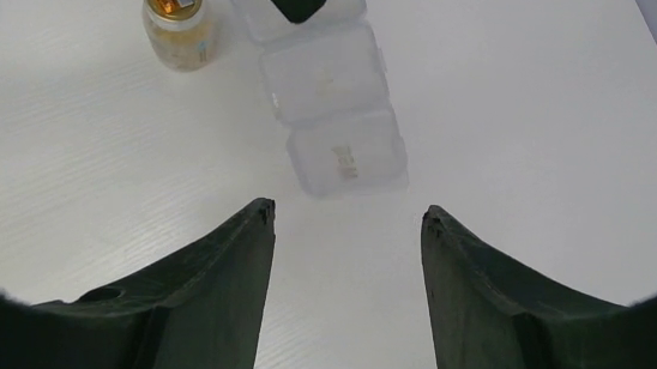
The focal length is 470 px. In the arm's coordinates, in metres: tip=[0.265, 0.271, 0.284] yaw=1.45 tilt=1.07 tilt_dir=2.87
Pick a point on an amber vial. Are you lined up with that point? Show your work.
Amber vial: at (180, 26)
Where the gripper would land, going straight down: (264, 228)
Error right in the picture ≈ -0.071 m
Error up in the picture ≈ 0.132 m
Picture right, in the arm's axes = (cos(yaw), sin(yaw)) = (cos(1.45), sin(1.45)) = (0.121, 0.993)
Picture up, in the arm's axes = (-sin(yaw), cos(yaw)) = (-0.993, 0.121)
Move = error right × picture right + error up × picture up = -0.071 × (0.121, 0.993) + 0.132 × (-0.993, 0.121) = (-0.140, -0.055) m
Goal = tip + move = (0.265, 0.271) + (-0.140, -0.055) = (0.125, 0.216) m
Distance to move = √((-0.140)² + (-0.055)²) = 0.150 m
Lined up (within 0.02 m)? 0.150 ≥ 0.02, so no
